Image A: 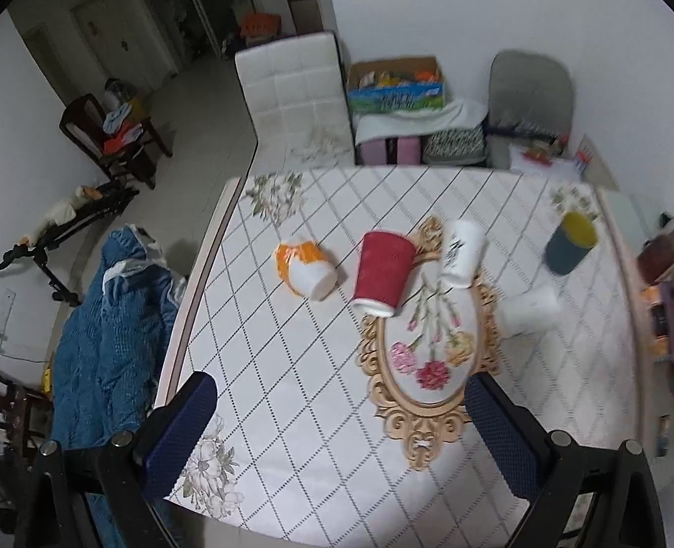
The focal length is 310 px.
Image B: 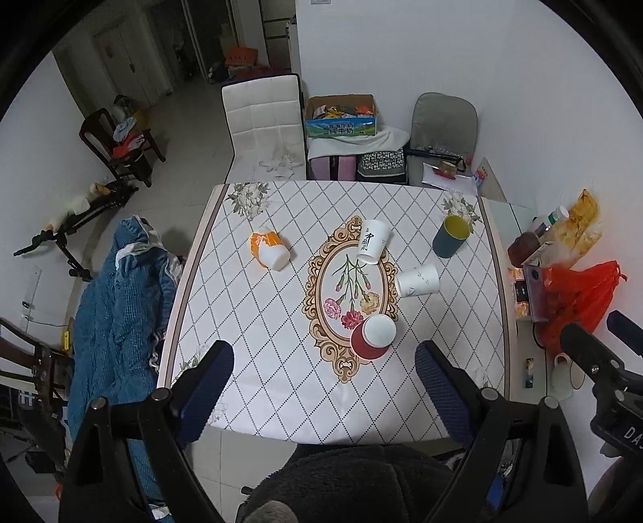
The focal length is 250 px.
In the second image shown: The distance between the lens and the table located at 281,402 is 47.0 centimeters.
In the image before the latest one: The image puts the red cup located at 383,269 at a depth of 43.1 centimeters.
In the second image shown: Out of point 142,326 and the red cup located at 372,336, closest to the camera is the red cup located at 372,336.
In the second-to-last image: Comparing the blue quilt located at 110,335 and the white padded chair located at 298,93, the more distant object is the white padded chair.
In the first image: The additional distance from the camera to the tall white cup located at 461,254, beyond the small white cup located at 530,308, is 6.4 centimeters.
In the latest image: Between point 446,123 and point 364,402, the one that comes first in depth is point 364,402.
